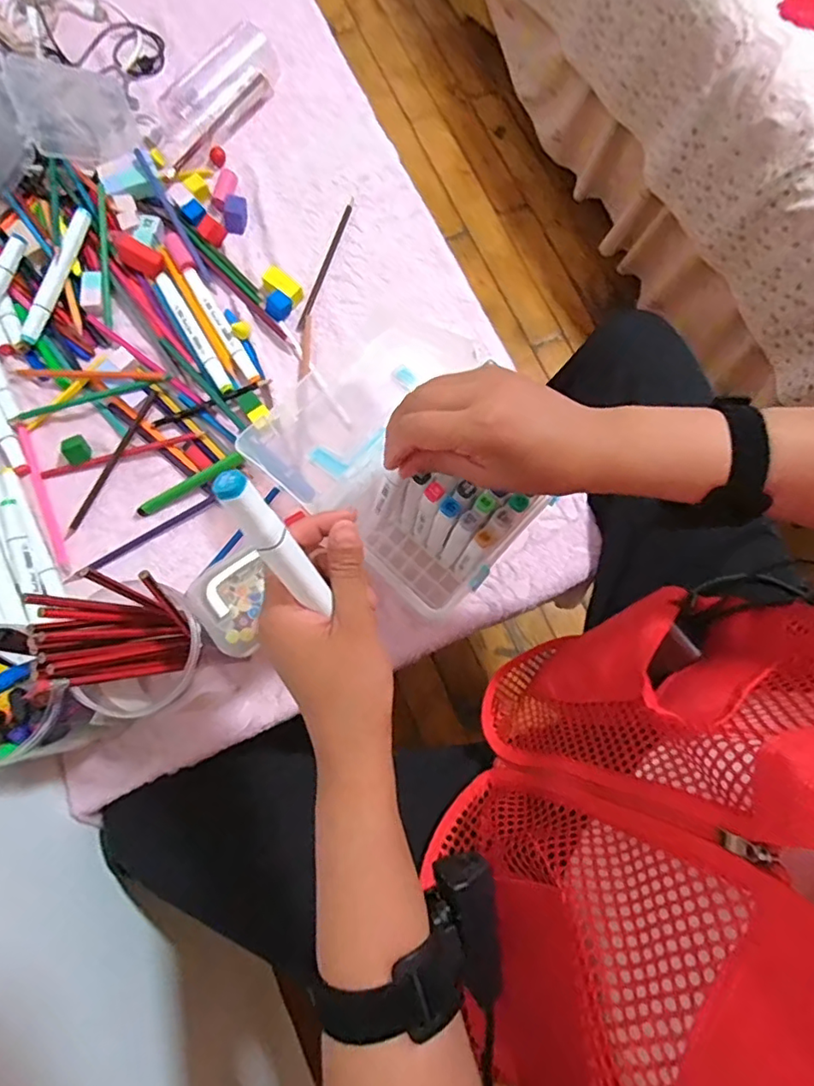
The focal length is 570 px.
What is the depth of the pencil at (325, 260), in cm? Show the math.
Opposite edges: (351, 200), (298, 332)
Actual span parallel to the image plane ≈ 15.7 cm
Apparent span = √((351 - 298)² + (332 - 200)²) = 142 px
Depth = focal length × actual span / apparent span = 570 × 15.7 / 142 = 63.0 cm
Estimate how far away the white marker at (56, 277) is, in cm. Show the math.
Opposite edges: (86, 210), (25, 346)
Actual span parallel to the image plane ≈ 15.7 cm
Apparent span = √((86 - 25)² + (346 - 210)²) = 149 px
Depth = focal length × actual span / apparent span = 570 × 15.7 / 149 = 60.1 cm
